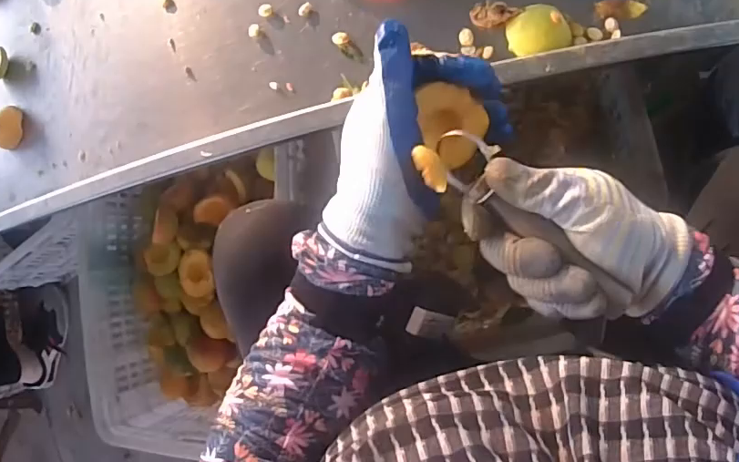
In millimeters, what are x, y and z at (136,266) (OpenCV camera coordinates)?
(-393, 59, 883)

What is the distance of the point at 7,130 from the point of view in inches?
24.77

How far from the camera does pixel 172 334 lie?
33.63 inches

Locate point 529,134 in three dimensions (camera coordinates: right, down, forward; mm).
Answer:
(213, -130, 722)

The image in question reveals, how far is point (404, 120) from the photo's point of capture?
326mm

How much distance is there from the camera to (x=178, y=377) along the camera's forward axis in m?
0.851

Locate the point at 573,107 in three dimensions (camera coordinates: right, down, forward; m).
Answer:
(0.277, -0.169, 0.715)

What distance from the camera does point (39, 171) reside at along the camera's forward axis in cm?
63.0

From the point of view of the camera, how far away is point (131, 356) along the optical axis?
0.850 m

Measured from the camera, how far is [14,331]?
3.582 feet

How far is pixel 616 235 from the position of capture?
0.934 feet

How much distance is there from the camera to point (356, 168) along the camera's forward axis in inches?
13.25
